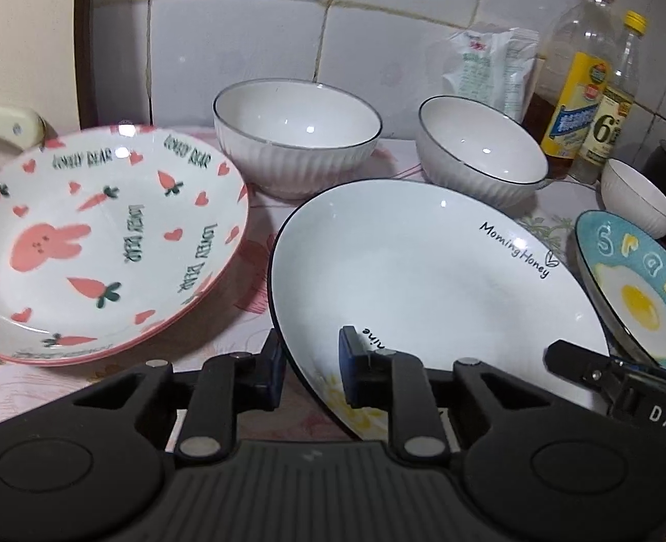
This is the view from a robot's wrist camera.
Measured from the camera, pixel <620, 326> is 20.5 cm away.
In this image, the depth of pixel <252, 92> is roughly 27.0 cm.
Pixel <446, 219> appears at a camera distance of 24.9 cm.
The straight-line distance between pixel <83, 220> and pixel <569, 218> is 42.9 cm.
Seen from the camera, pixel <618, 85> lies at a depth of 33.6 cm.
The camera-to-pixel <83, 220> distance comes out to 20.8 cm.
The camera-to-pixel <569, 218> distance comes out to 34.1 cm.
